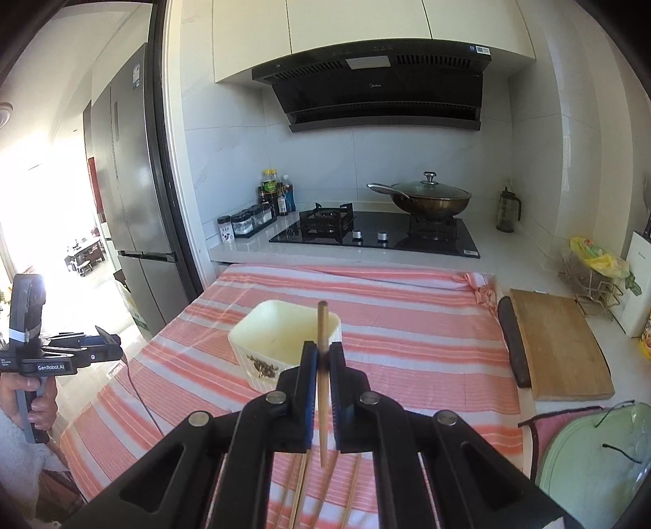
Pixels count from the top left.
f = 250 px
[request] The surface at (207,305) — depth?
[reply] Estimated at 67.7 centimetres.
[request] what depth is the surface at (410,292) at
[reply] The depth is 64.2 centimetres.
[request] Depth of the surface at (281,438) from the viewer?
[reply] The surface at (281,438) sits about 6.1 centimetres away.
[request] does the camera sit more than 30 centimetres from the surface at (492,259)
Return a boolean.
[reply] true
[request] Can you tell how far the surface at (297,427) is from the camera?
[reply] I'd estimate 6.3 centimetres.
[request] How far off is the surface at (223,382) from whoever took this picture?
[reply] The camera is 42.4 centimetres from the surface at (223,382).
